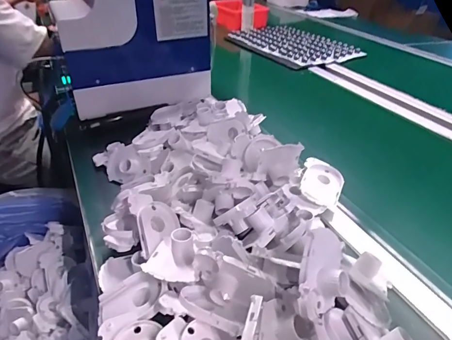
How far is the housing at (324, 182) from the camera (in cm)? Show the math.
Opposite edges: (302, 175), (341, 191)
True size ≈ 6.9 cm
Size in the image = √((341 − 302)² + (191 − 175)²) = 42 px
Focal length ≈ 360 px
Distance = focal length × true size ÷ size in the image = 360 × 6.9 ÷ 42 = 59.1 cm
